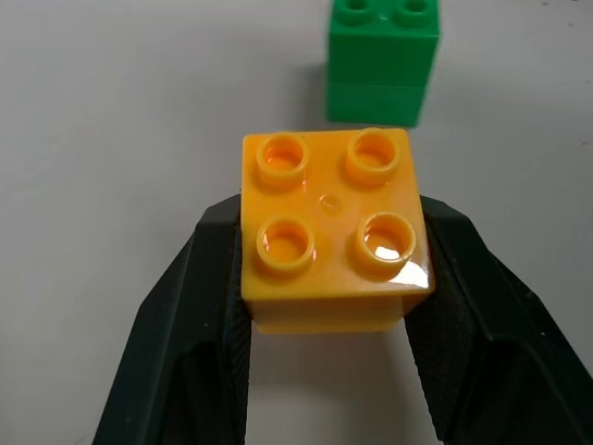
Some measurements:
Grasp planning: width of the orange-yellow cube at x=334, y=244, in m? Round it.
0.03 m
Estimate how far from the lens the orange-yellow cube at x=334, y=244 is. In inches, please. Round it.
3 in
